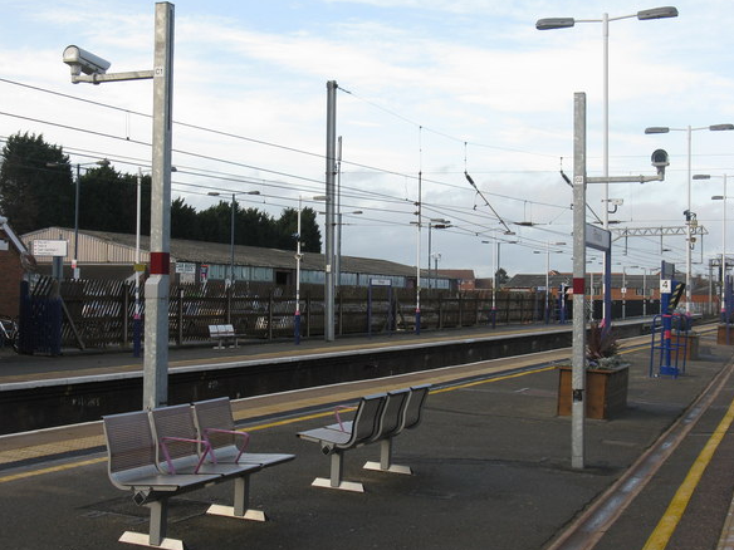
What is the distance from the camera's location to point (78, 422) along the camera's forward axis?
39.4ft

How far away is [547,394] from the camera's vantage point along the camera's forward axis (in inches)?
613

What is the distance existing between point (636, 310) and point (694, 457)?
63711mm

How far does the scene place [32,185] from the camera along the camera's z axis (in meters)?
77.1

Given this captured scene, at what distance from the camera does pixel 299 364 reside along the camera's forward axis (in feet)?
53.9

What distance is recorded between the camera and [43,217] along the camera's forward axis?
3063 inches

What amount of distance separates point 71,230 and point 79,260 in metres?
2.80

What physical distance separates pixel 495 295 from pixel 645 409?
113ft

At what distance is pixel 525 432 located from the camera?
454 inches

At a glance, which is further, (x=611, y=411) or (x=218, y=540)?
(x=611, y=411)

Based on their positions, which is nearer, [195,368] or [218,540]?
[218,540]

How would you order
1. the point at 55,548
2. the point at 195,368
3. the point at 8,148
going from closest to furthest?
the point at 55,548, the point at 195,368, the point at 8,148

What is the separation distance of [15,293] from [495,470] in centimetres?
2079

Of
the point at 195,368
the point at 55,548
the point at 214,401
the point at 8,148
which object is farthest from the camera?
the point at 8,148

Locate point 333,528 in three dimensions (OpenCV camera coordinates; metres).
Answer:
(-0.26, 1.96, 6.62)

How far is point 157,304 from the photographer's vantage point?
783 cm

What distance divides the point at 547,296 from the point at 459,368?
34.9m

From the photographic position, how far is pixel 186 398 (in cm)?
1395

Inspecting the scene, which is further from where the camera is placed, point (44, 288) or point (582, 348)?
point (44, 288)

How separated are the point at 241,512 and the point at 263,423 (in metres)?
4.57

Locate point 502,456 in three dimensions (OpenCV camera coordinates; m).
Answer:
(1.54, 2.08, 9.81)

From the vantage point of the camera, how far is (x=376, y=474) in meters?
8.63

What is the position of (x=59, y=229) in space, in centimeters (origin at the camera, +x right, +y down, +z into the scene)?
(-2185, -326, 6075)
